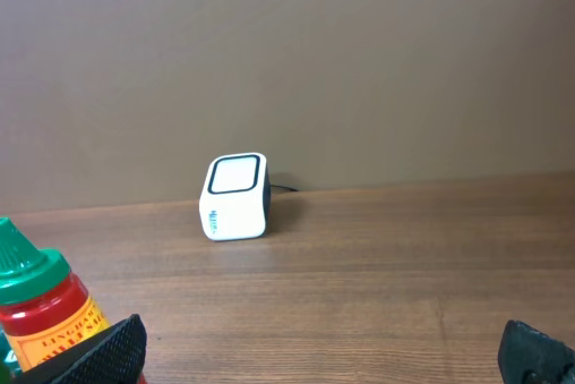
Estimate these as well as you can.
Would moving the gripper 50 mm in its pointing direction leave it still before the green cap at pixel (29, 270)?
Yes
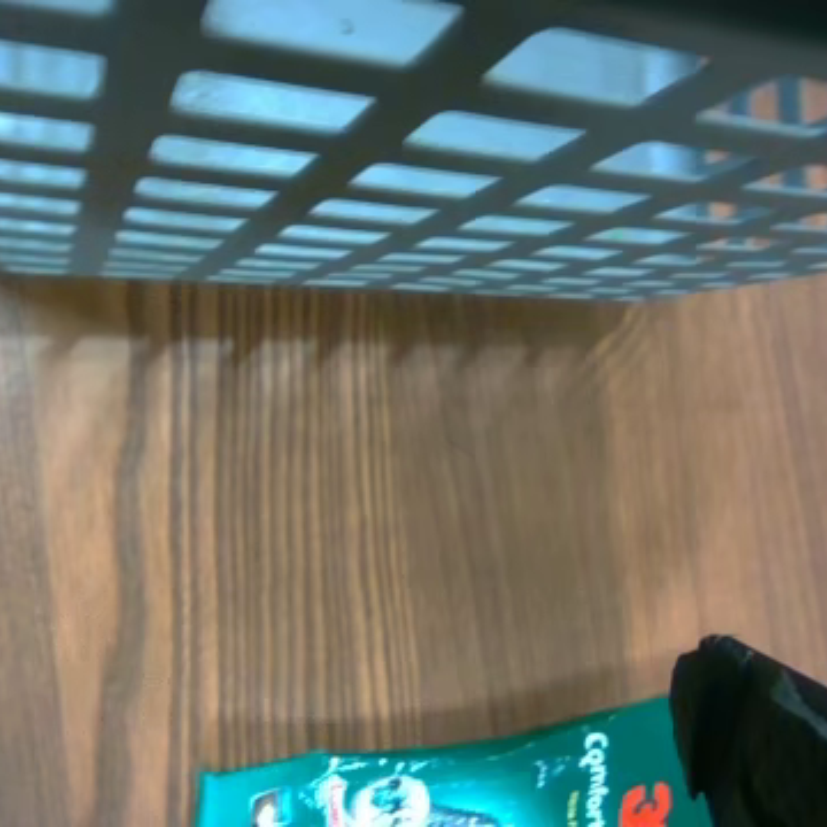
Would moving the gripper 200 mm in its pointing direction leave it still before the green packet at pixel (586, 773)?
No
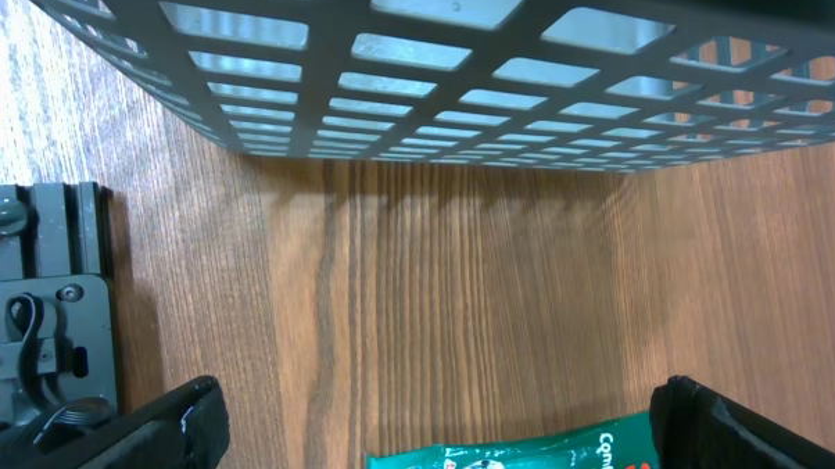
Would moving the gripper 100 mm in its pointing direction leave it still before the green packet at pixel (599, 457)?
Yes
